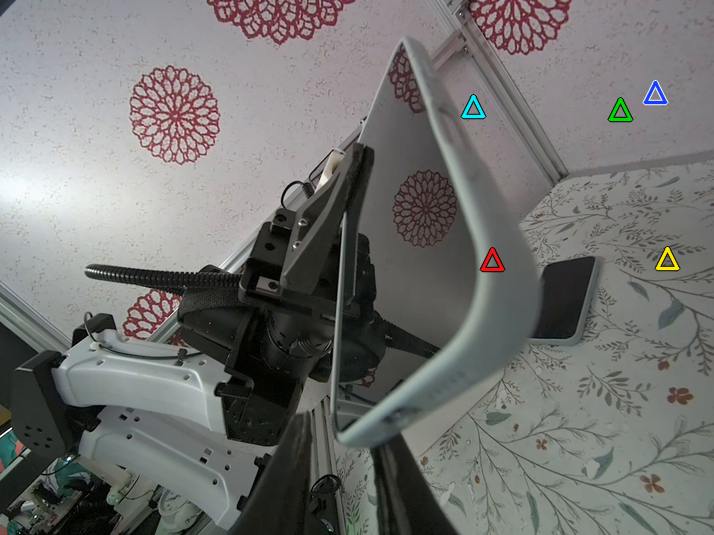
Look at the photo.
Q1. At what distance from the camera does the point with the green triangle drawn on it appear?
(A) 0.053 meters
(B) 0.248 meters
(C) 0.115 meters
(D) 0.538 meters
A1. (D) 0.538 meters

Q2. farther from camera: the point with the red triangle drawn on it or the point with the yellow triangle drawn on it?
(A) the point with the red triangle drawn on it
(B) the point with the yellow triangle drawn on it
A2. (B) the point with the yellow triangle drawn on it

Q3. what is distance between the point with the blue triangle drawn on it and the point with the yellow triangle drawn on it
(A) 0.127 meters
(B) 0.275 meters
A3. (B) 0.275 meters

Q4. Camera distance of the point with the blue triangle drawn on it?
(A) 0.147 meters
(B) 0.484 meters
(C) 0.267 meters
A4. (B) 0.484 meters

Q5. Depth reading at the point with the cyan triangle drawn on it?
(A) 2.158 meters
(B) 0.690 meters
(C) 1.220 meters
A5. (B) 0.690 meters

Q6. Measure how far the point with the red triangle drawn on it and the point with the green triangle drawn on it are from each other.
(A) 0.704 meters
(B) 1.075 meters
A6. (A) 0.704 meters

